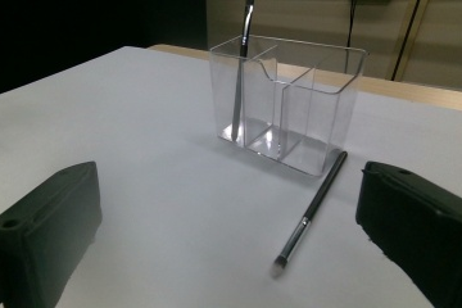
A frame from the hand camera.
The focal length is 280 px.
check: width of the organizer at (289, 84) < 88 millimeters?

nope

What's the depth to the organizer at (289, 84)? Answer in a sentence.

Seen from the camera, the organizer at (289, 84) lies at a depth of 0.222 meters.

